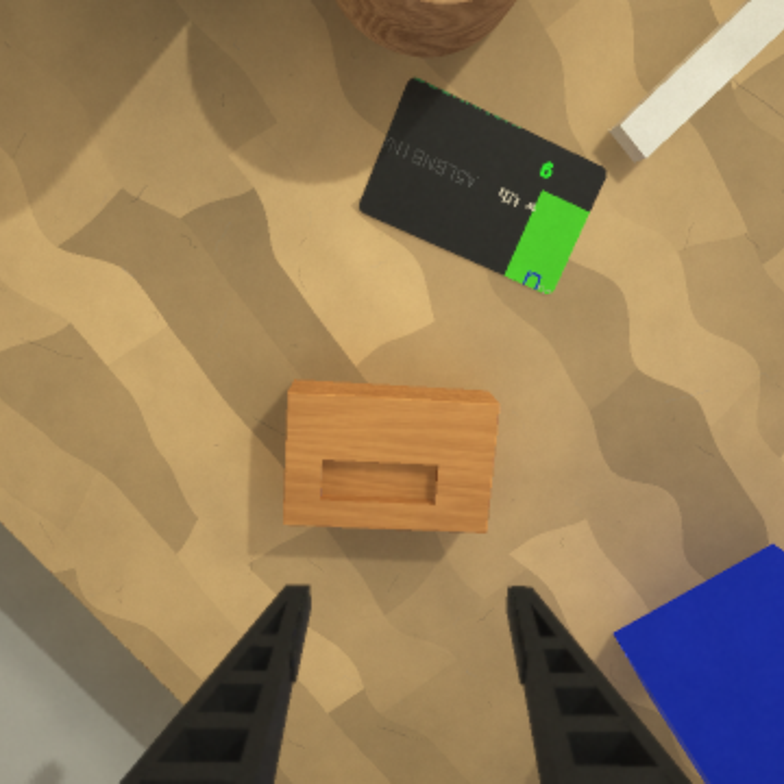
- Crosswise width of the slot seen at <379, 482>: 1.6 centimeters
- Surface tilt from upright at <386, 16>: 2°
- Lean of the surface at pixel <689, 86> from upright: 90°
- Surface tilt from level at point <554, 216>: 0°
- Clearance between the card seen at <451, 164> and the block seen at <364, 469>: 4.6 centimeters
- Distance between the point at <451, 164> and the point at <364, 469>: 12.4 centimeters
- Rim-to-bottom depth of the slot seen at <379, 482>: 0.6 centimeters
